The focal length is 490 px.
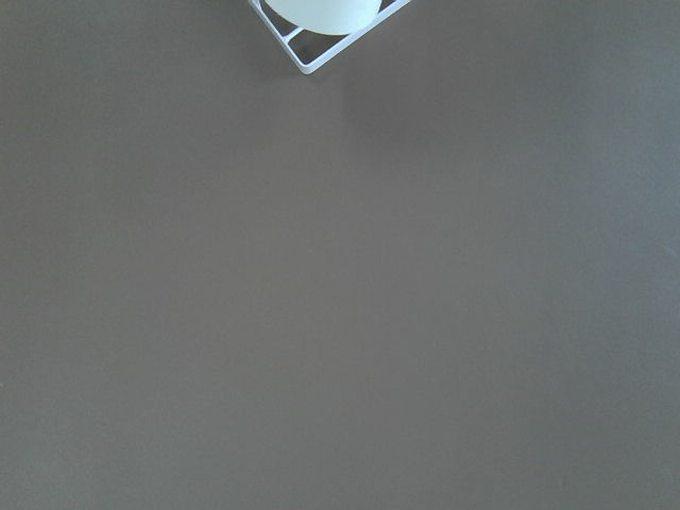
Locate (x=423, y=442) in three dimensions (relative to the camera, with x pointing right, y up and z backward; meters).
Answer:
(0.060, -0.134, -0.359)

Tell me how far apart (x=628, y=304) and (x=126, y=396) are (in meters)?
0.37

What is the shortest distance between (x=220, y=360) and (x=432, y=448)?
167mm

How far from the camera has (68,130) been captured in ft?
1.18

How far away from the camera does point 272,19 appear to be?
35.5 cm

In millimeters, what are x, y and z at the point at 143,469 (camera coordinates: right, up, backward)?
(-142, -153, -356)

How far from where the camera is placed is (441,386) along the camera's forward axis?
360 mm

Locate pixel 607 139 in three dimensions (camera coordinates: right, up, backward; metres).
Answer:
(0.197, 0.087, -0.364)

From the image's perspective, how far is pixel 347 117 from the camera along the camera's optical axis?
36.2 cm

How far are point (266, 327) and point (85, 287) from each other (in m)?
0.13

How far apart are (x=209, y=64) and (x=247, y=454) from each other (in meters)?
0.28

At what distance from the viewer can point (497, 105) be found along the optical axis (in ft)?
1.19

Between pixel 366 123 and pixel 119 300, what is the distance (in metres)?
0.22

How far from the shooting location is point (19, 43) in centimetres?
36.1

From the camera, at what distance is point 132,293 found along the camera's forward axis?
0.36m

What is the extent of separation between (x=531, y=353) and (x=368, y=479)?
5.92 inches

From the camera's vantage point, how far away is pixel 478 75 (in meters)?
0.36

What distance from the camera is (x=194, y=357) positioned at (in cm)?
35.8
